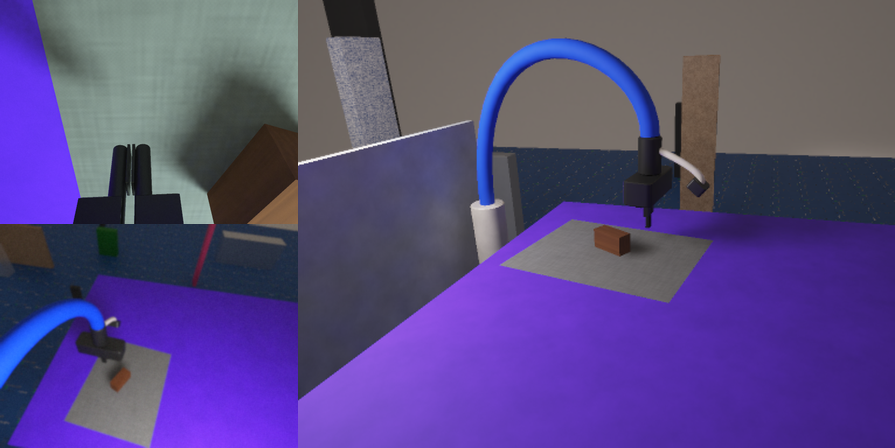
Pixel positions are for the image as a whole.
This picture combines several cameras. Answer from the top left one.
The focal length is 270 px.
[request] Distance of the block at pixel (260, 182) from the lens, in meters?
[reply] 0.154 m
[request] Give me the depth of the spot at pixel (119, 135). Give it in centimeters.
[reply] 16.6 cm
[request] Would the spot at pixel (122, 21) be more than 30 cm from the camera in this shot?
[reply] No
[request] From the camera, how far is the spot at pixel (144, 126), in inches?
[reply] 6.4 in
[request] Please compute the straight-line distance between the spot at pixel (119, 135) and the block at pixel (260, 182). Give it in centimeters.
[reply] 8.6 cm
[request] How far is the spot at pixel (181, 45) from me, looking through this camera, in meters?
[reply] 0.130 m
